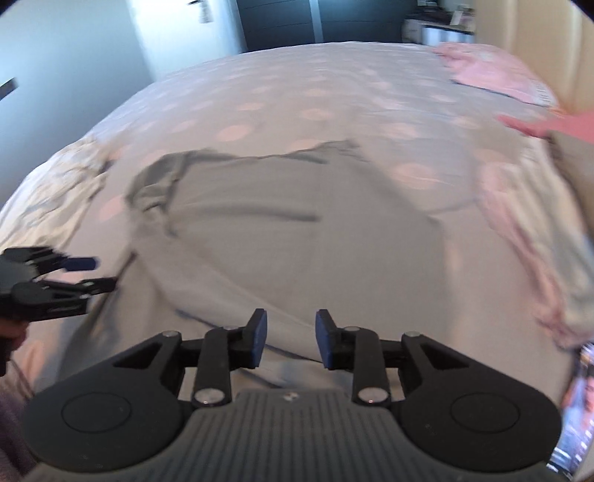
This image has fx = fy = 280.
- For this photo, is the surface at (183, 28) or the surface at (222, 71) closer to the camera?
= surface at (222, 71)
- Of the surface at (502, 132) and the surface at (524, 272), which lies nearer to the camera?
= surface at (524, 272)
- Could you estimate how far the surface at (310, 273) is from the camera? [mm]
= 281
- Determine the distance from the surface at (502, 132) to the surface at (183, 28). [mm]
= 2639
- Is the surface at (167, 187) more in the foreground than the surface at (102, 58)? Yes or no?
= Yes
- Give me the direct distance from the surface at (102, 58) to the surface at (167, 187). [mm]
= 2281
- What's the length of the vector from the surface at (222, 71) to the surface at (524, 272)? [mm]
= 1270
